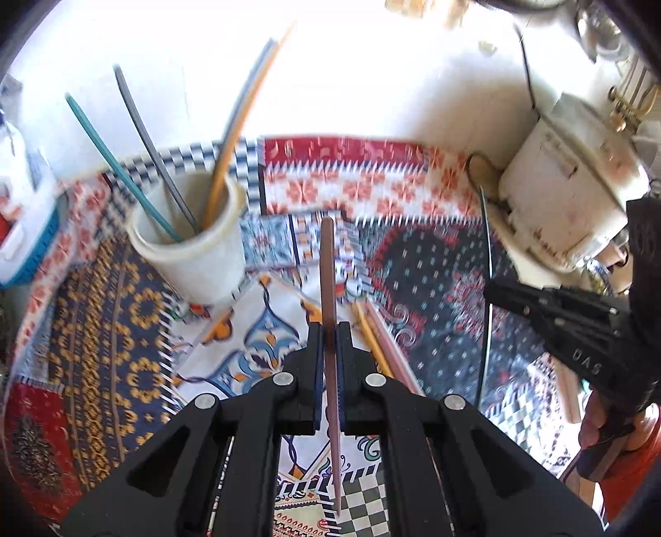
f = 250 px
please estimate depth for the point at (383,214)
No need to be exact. Maybe 32 centimetres.
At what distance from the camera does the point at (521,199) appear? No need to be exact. Looks like 32 centimetres.
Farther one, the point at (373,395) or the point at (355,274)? The point at (355,274) lies farther out.
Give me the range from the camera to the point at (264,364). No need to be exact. Roughly 20 centimetres.
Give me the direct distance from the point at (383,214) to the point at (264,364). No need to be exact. I get 23 centimetres.
